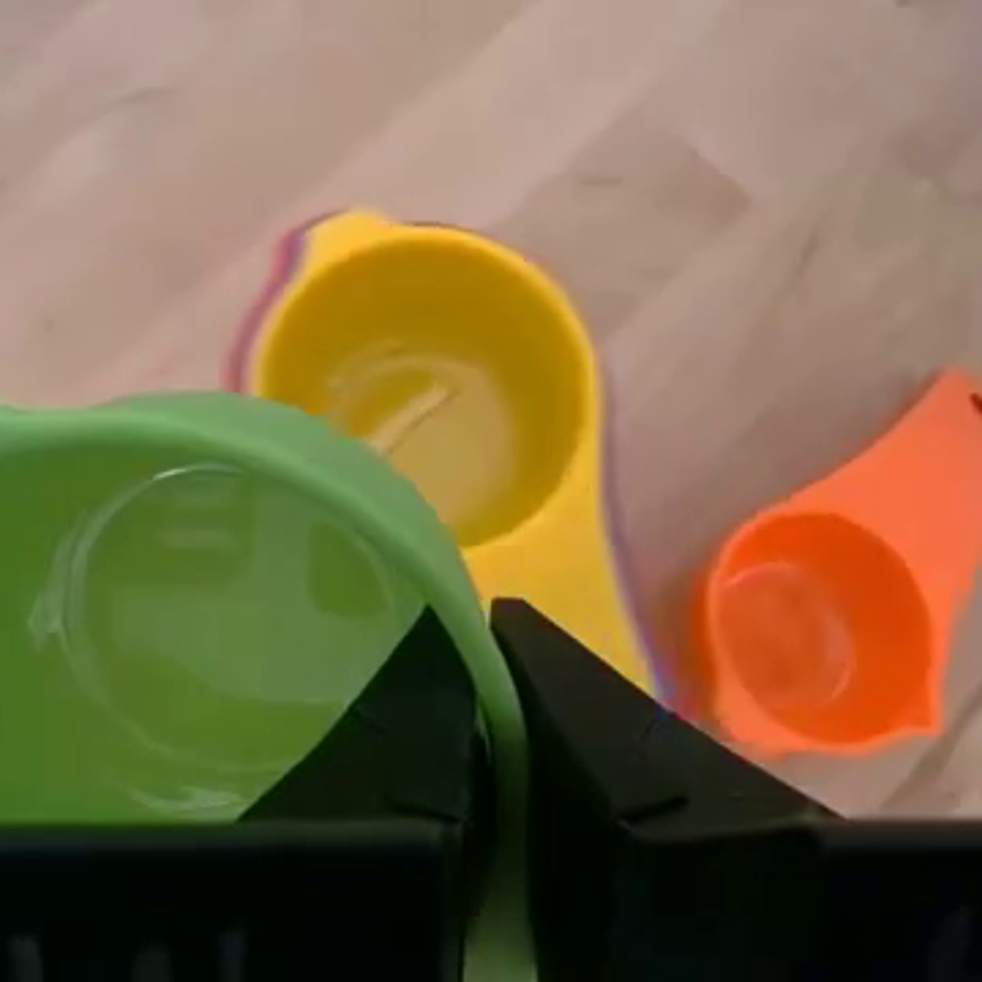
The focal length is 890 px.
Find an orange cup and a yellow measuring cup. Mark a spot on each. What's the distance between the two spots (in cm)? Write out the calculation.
Orange cup: pixel (838, 582), depth ≈ 23.0 cm
Yellow measuring cup: pixel (413, 336), depth ≈ 21.2 cm
Difference across the image ≈ 12.7 cm
Depth difference = 23.0 - 21.2 = 1.8 cm
Straight-line distance = √(difference across the image² + depth difference²) = √(12.7² + 1.8²) = 12.8 cm
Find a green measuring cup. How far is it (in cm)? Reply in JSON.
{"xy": [110, 587], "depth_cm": 11.8}
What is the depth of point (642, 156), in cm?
26.7
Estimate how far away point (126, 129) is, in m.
0.26
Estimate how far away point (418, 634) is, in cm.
9.4
